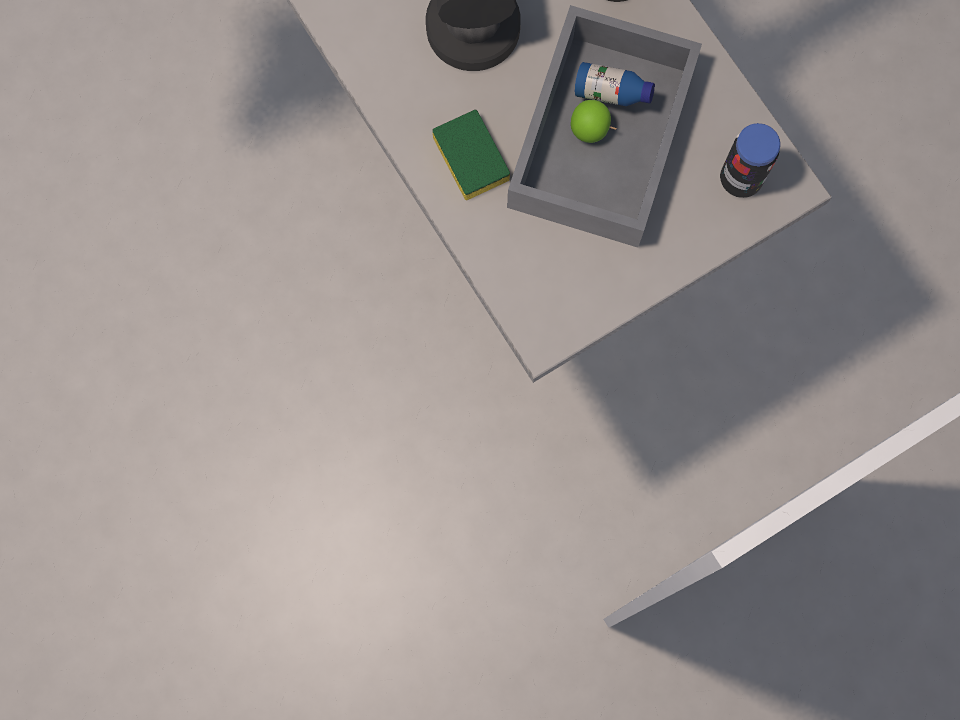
[INFO] estimated 3D distance, the bottle seen at (612, 85) to the sponge seen at (471, 154): 23 cm
[INFO] the bottle seen at (612, 85) camera range: 201 cm
[INFO] camera-to-sponge seen at (471, 154) distance: 204 cm
[INFO] the jar seen at (750, 160) depth: 192 cm
[INFO] viewer distance to the point at (187, 313): 294 cm
[INFO] viewer distance to the point at (648, 43): 205 cm
[INFO] the jar seen at (750, 160) distance from the point at (535, 121): 31 cm
